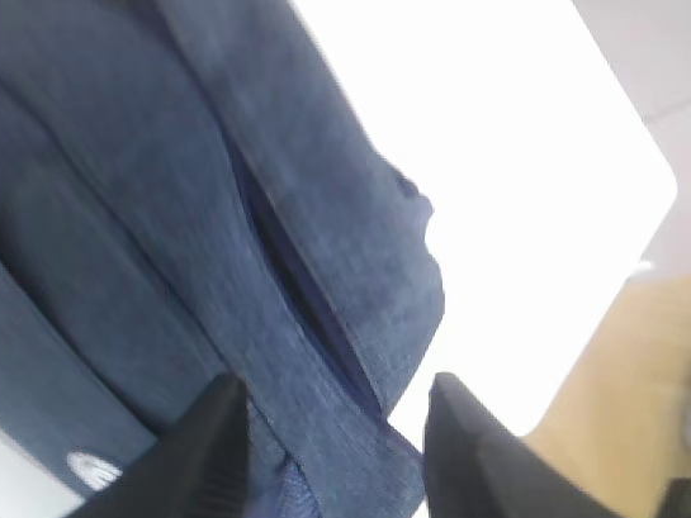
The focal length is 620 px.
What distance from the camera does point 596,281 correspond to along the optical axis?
23.64 inches

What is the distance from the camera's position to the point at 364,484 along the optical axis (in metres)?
0.204

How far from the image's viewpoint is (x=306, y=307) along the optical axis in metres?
0.219

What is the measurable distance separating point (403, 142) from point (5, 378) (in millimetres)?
359

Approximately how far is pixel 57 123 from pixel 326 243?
9.8 centimetres

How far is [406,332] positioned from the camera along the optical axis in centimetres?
23.5

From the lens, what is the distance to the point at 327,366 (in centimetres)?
21.3

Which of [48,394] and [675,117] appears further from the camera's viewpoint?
[675,117]

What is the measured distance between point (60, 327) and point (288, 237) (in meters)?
0.080

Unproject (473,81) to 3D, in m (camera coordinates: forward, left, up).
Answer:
(0.577, -0.117, 0.163)

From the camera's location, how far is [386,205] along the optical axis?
22.8cm

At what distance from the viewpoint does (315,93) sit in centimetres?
21.9

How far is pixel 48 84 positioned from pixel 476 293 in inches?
15.81

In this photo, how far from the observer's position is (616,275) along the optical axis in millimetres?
622

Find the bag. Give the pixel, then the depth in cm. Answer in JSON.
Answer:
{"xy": [237, 223], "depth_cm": 18.5}

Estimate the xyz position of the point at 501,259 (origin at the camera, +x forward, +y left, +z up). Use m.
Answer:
(0.535, -0.132, 0.000)

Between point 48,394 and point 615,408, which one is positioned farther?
point 615,408

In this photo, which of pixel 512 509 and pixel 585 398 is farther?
pixel 585 398
